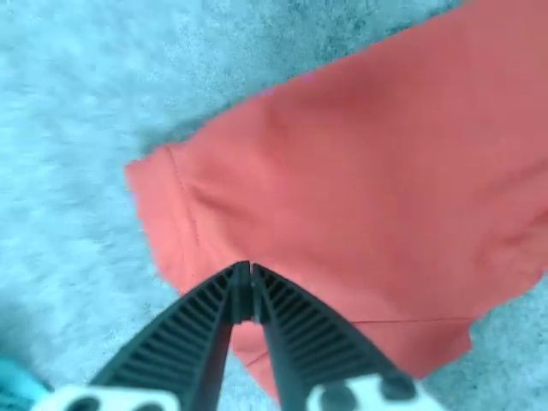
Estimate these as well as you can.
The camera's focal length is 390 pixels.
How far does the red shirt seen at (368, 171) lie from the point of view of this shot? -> Maybe 21.1 centimetres.
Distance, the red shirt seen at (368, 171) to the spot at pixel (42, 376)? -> Best guess: 24.2 centimetres.
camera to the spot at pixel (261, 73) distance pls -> Depth: 20.7 centimetres.
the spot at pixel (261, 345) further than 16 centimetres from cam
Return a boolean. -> true
